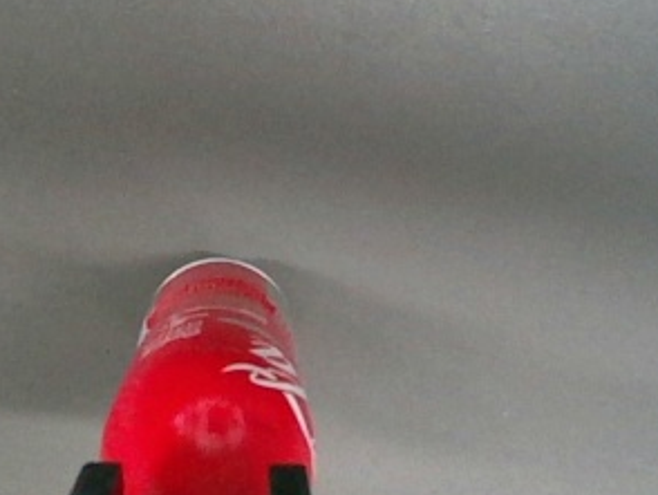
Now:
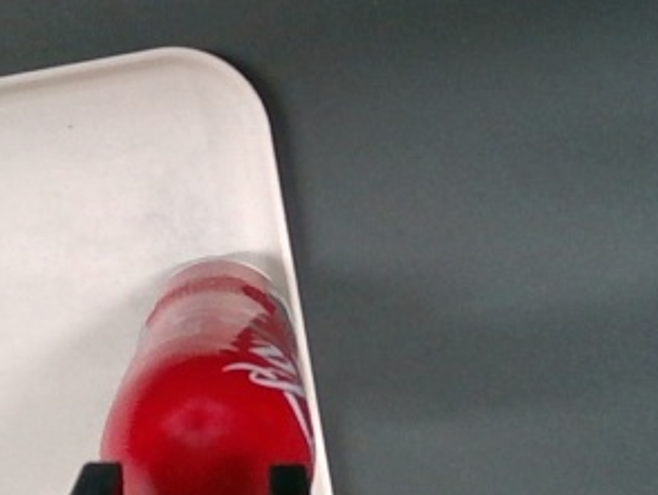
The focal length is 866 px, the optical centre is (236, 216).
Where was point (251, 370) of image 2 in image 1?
moved
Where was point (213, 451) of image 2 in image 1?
moved
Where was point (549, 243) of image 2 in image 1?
out of view
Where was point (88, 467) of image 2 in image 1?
on the gripper
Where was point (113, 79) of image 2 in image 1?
out of view
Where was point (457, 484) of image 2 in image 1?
out of view
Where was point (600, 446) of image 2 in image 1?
out of view
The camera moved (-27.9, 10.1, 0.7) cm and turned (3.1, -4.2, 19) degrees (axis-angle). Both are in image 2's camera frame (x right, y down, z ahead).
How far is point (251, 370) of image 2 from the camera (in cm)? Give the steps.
Match in image 1: it moved, so can't triangulate
Estimated depth: about 19.5 cm
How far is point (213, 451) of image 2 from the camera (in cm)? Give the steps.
Match in image 1: it moved, so can't triangulate
Estimated depth: about 17.3 cm
